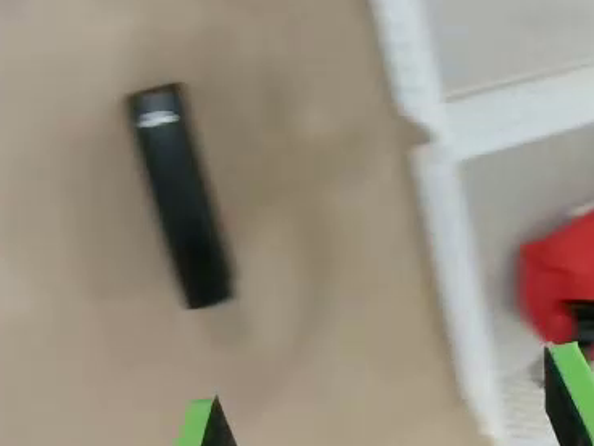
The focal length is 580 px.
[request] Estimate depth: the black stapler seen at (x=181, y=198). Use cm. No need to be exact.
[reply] That's 28 centimeters.
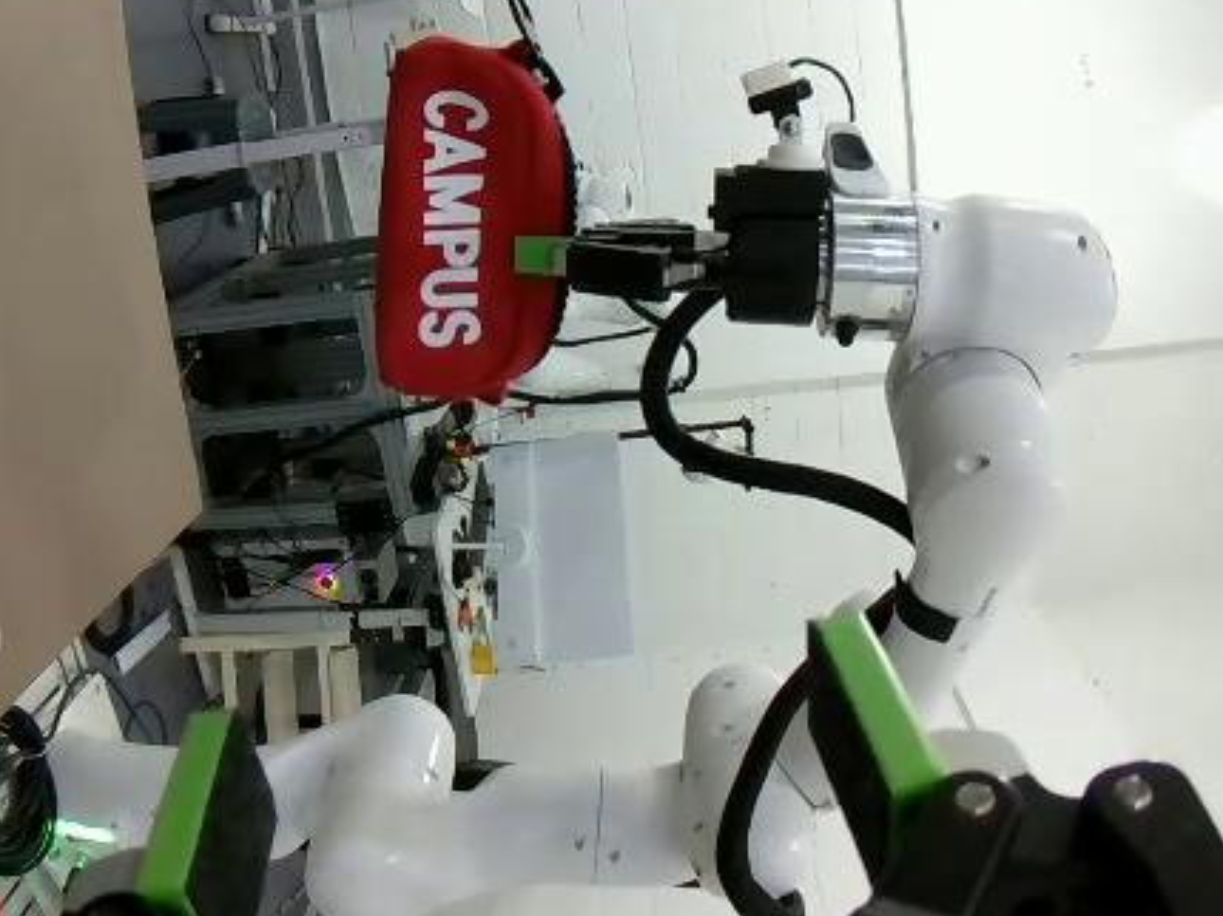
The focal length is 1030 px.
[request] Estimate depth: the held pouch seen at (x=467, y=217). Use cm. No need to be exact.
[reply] That's 58 centimeters.
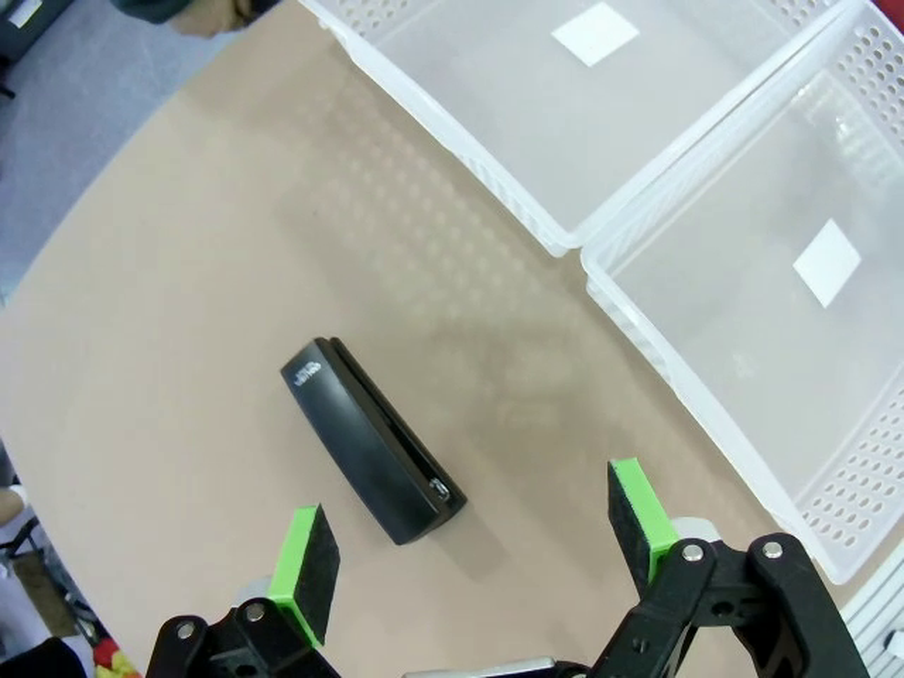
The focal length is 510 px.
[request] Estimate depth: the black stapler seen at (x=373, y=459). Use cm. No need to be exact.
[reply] That's 24 centimeters.
